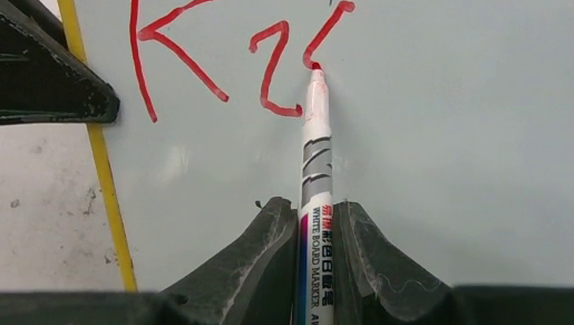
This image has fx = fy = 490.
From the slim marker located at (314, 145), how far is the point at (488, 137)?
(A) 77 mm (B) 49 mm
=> A
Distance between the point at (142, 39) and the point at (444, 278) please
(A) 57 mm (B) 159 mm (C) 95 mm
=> B
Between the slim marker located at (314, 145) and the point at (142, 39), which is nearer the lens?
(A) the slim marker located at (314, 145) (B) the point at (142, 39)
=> A
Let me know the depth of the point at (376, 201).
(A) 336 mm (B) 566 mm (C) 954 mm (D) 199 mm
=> D
